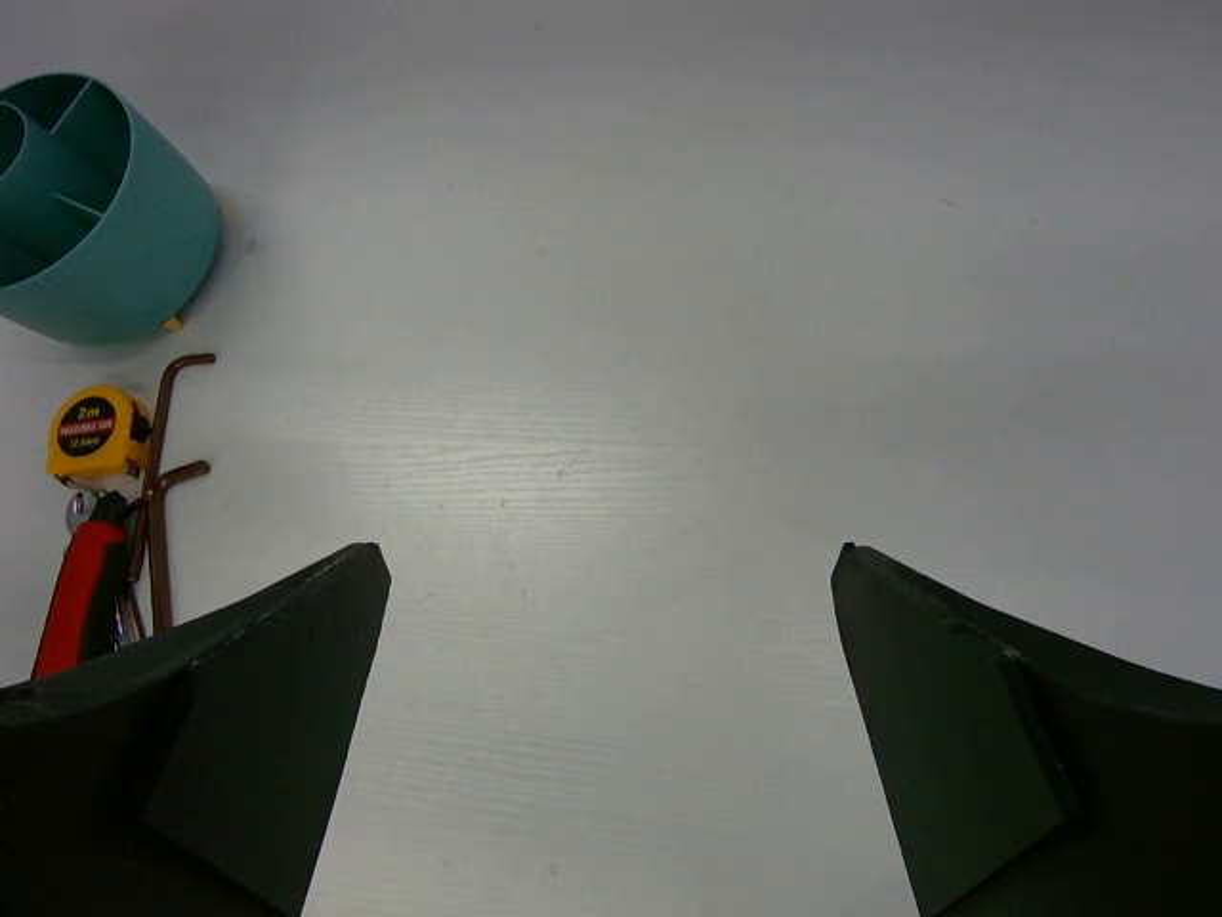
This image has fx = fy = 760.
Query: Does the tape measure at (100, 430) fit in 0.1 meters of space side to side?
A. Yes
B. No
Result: A.
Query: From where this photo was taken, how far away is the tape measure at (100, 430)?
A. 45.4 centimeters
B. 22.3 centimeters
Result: A.
